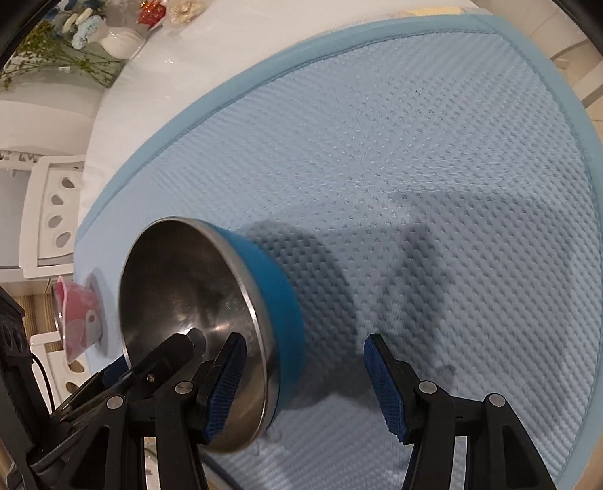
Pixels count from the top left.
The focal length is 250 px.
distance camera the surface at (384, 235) 125 mm
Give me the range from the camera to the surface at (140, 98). 286 mm
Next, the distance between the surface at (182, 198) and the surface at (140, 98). 266 mm
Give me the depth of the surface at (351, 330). 127 mm
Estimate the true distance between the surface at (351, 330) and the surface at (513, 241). 101 mm
